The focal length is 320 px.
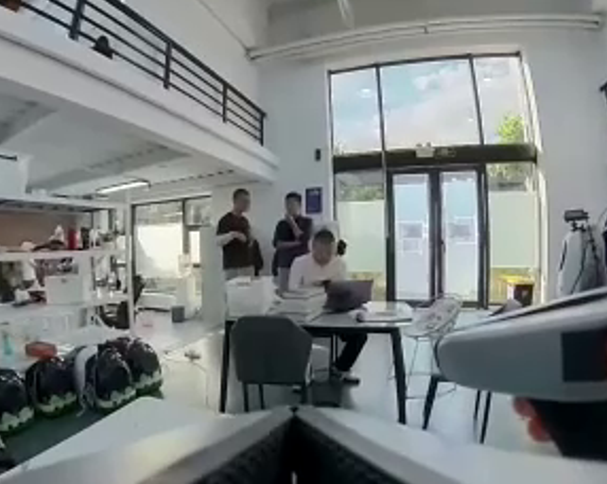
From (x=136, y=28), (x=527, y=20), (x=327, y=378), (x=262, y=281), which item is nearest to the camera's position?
(x=262, y=281)

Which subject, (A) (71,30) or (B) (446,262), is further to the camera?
(B) (446,262)

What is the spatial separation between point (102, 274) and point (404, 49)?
5605 millimetres

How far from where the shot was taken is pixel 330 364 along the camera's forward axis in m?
2.576

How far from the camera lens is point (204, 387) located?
8.162ft

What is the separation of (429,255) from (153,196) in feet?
18.058

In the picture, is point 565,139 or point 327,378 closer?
point 327,378

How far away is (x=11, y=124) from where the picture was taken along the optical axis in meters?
2.536

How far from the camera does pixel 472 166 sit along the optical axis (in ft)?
16.169

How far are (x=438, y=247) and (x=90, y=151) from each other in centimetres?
554.3

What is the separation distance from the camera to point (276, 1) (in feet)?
17.328

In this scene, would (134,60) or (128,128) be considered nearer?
(128,128)

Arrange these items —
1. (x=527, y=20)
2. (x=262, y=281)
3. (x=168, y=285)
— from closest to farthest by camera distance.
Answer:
(x=262, y=281) < (x=527, y=20) < (x=168, y=285)

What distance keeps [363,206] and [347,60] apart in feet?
8.802

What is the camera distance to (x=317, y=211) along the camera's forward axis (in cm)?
545.9

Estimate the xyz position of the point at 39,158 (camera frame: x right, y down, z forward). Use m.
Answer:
(-3.792, -1.240, 3.742)

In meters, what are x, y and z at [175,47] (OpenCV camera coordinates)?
(-1.533, -2.377, 3.399)

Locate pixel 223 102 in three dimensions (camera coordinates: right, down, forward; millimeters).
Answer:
(-1168, -2080, 4486)

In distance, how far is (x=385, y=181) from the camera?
5.344 m

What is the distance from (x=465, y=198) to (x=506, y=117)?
152.6 cm

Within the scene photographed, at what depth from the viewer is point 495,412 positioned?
1.970 metres

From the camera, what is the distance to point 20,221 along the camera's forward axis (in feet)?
16.437

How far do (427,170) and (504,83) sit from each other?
2029mm
